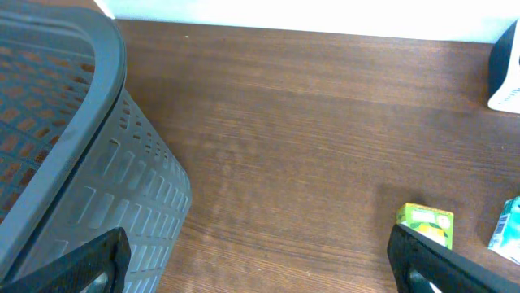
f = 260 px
the yellow-green pack L-R distance from jaws = 8.1 inches right.
the yellow-green pack along-axis distance ahead of gripper = 7.0 inches.
lateral correction for the grey perforated basket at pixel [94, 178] = Left.
